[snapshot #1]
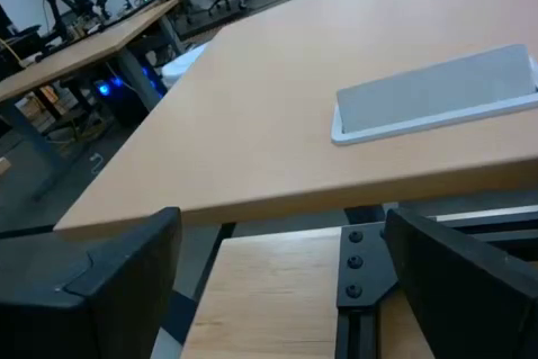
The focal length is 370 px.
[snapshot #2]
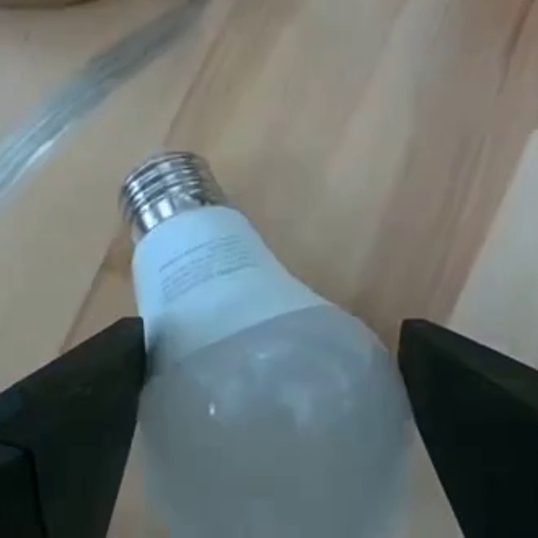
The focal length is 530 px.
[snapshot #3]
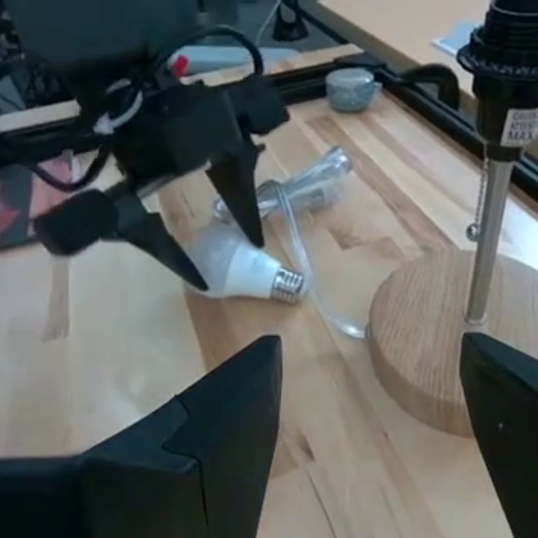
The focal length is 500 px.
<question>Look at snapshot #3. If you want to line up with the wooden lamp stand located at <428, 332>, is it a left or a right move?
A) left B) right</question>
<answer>B) right</answer>
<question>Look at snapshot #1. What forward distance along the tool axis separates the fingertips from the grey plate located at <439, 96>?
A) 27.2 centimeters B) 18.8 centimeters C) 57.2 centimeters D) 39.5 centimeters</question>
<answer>B) 18.8 centimeters</answer>
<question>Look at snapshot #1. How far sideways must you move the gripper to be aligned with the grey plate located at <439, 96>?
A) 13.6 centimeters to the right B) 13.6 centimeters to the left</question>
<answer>A) 13.6 centimeters to the right</answer>
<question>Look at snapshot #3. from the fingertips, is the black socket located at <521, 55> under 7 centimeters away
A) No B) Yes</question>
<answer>A) No</answer>
